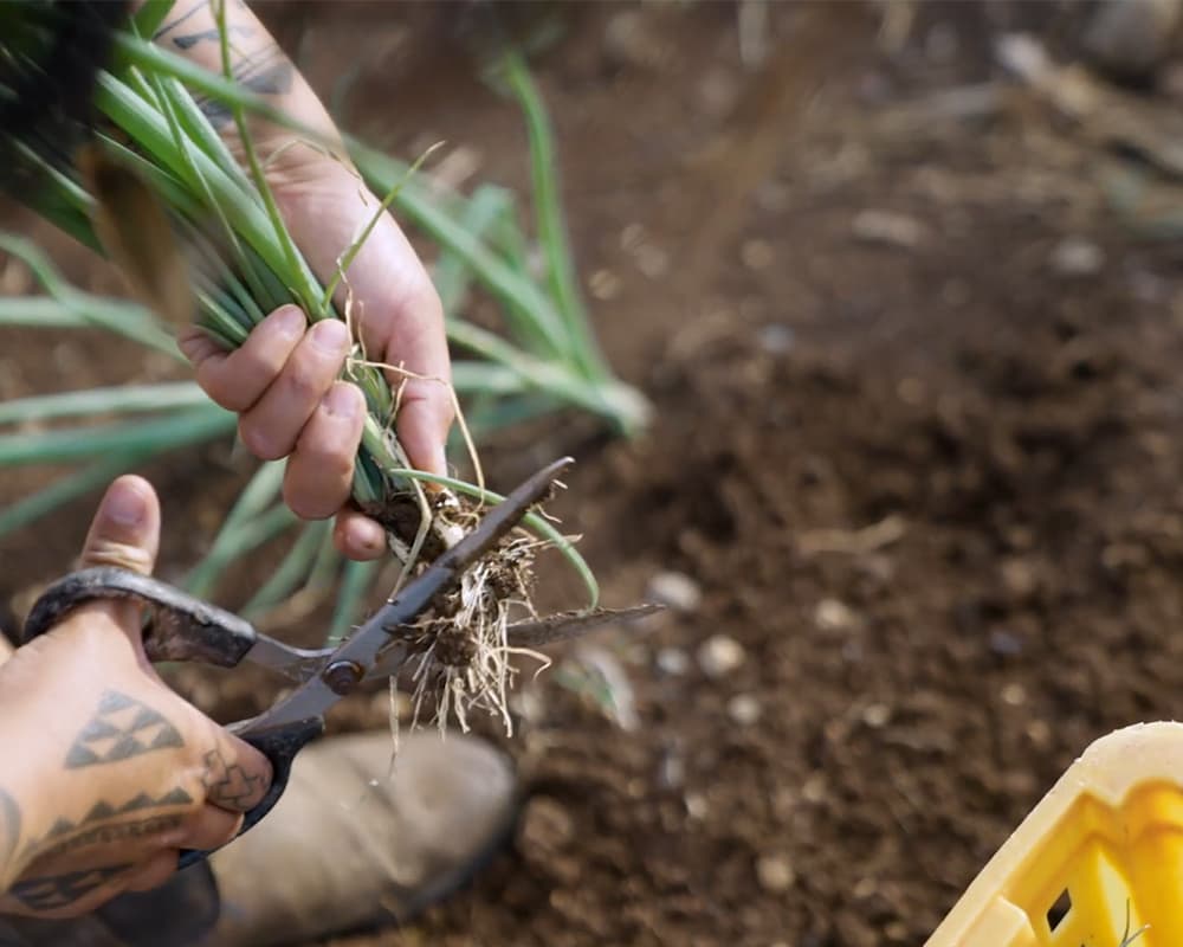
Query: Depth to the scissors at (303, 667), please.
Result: 26.1 in.
